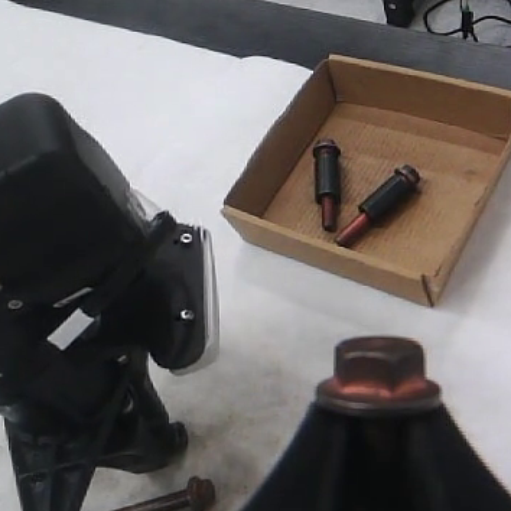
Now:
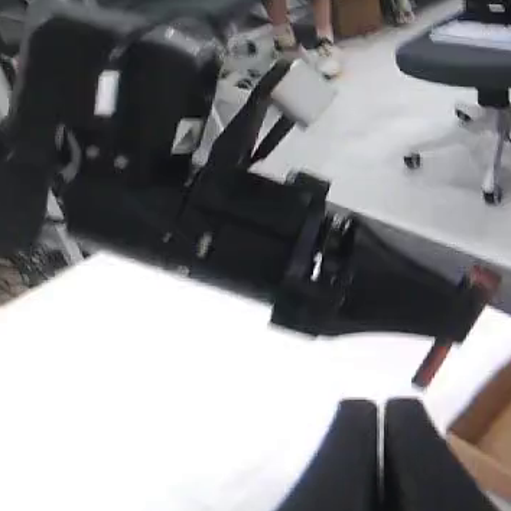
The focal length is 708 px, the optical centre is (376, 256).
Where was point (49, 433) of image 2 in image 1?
out of view
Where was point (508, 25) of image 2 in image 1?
out of view
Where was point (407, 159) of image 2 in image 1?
out of view
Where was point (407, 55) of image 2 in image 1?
out of view
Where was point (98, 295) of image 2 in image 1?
out of view
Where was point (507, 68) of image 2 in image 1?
out of view
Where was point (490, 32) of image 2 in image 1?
out of view
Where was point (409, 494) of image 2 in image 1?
on the gripper
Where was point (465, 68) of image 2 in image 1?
out of view
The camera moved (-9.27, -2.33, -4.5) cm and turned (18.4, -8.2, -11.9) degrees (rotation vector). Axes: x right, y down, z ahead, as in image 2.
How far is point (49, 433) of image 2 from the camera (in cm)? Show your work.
In image 1: out of view, so can't triangulate
Depth ≈ 61.8 cm
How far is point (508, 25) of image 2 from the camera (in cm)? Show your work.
In image 1: out of view, so can't triangulate
Depth ≈ 211.6 cm
